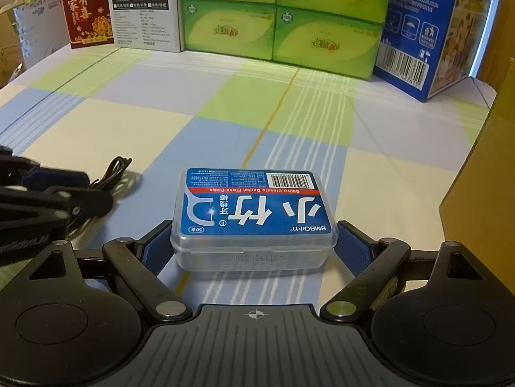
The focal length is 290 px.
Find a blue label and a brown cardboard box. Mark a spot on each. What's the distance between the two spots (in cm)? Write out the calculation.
Blue label: pixel (222, 202), depth ≈ 13.1 cm
Brown cardboard box: pixel (496, 201), depth ≈ 11.7 cm
Gap across the image ≈ 14.7 cm
Depth gap = 13.1 − 11.7 = 1.4 cm
Distance = √(gap across the image² + depth gap²) = √(14.7² + 1.4²) = 14.8 cm
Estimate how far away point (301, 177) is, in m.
0.15
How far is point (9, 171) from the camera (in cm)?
14.1
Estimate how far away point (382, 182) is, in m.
0.21
